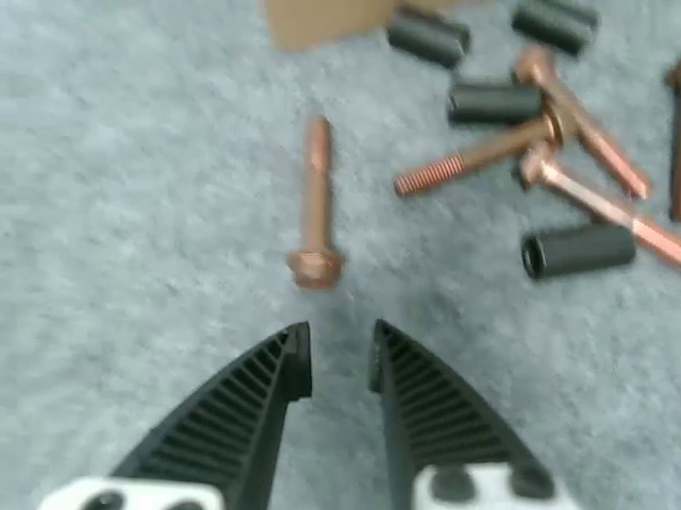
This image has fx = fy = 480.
Is the lone copper bolt located at (315, 203) nearer than 41 centimetres to the camera or not? Return a boolean.
true
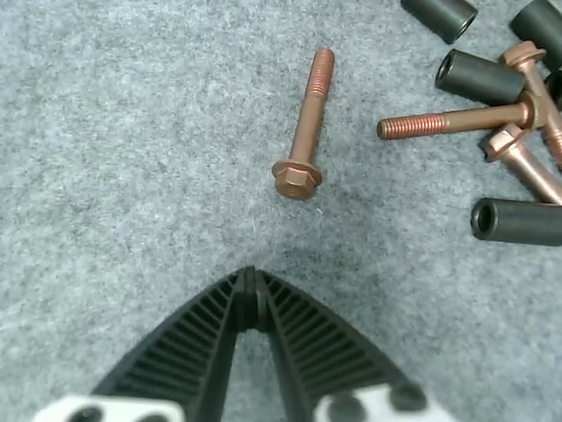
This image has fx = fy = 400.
Is the spot at pixel (30, 84) nearer than 30 centimetres to the camera or not? Return a boolean.
true
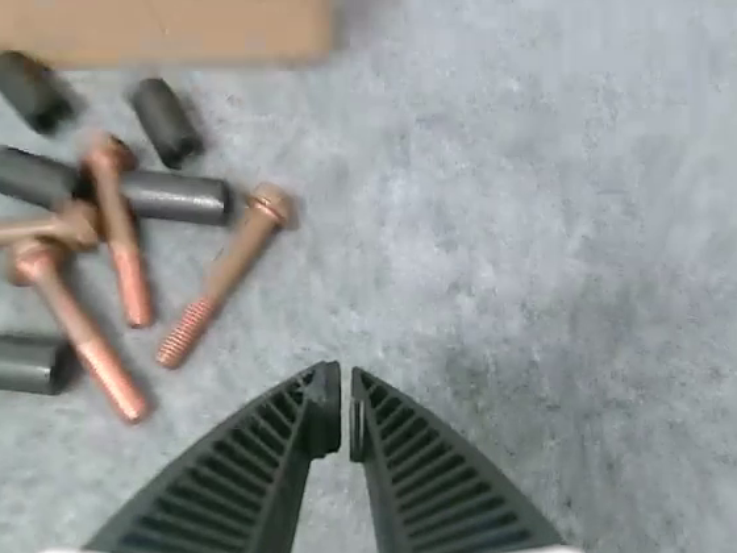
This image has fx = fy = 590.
Is the end bolt located at (225, 274) nearer than 49 centimetres to the camera or not? Return a boolean.
true
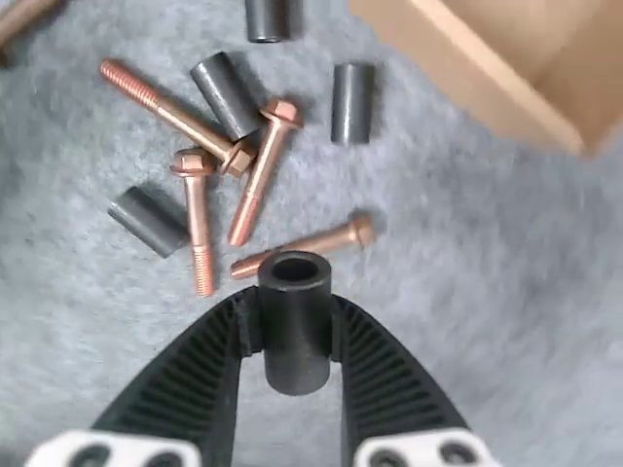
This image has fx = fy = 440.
Is the cardboard box located at (488, 57) nearer than 6 centimetres to the camera or not? Return a boolean.
false
